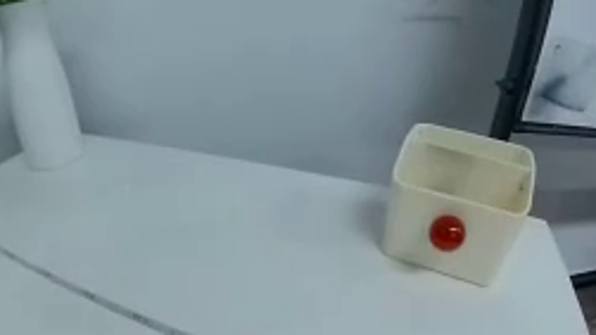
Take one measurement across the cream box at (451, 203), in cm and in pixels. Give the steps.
Physical size ≈ 11.6 cm
Endpoints: (390, 188), (523, 221)
Size in pixels = √((523 - 390)² + (221 - 188)²) = 137 px
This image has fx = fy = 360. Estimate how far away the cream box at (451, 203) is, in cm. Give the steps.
Distance = focal length × physical size / size in pixels = 360 × 11.6 / 137 = 30.5 cm
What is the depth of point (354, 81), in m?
0.752
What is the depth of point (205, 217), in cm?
38.7
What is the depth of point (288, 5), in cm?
63.6
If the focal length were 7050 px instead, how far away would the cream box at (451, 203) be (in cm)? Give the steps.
Distance = focal length × physical size / size in pixels = 7050 × 11.6 / 137 = 596.9 cm
